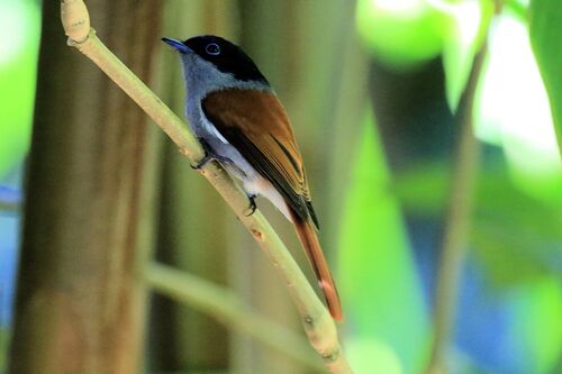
Query: how far away is the blurred leaf at (379, 262) from the bird at (252, 138)
I need it in cm. No need to be exact.
Result: 13 centimeters.
Query: What is the depth value of the thin twig at (228, 310)? I need it in cm. No need to be exact.
Result: 60 centimeters.
Query: Let me know whether the blurred leaf at (379, 262) is farther from the camera than 50 centimeters. (Y/N)
Result: Y.
Query: Need the farther of the bird at (252, 138) and point (441, 172) from the camera.
Result: Point (441, 172).
